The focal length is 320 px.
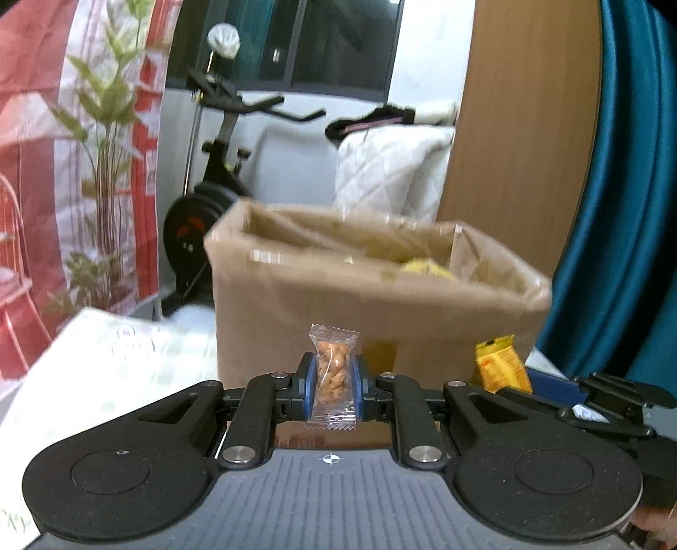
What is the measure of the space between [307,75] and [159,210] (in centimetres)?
90.7

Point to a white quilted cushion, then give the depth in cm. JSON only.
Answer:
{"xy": [393, 168], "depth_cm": 72.0}

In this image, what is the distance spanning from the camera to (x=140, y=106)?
690mm

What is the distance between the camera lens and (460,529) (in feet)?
0.124

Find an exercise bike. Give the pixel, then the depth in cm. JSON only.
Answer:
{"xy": [211, 177], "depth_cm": 109.8}

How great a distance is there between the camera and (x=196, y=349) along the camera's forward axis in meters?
0.424

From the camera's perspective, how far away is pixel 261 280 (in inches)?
8.23

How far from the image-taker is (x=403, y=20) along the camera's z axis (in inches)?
34.77

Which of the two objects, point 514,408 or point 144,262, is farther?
point 144,262

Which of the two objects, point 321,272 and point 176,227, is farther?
point 176,227

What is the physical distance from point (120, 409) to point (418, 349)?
0.342 metres

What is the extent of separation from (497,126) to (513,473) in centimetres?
63.4

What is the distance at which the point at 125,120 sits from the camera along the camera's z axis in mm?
660

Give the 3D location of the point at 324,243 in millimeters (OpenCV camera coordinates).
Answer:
(-11, -49, 369)

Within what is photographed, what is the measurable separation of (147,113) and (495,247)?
0.977 m

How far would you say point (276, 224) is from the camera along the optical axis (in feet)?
1.163

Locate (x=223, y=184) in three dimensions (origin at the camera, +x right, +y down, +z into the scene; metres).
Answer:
(-0.420, -0.380, 1.098)

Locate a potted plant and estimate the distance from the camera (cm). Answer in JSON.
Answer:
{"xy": [105, 177], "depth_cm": 67.8}

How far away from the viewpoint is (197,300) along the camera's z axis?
4.453ft

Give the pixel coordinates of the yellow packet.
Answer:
[502,365]

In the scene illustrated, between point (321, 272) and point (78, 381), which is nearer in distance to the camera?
point (321, 272)

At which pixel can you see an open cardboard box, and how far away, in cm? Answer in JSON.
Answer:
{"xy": [372, 304], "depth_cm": 20.1}

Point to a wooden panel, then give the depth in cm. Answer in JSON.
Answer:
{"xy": [520, 126], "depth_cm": 48.1}
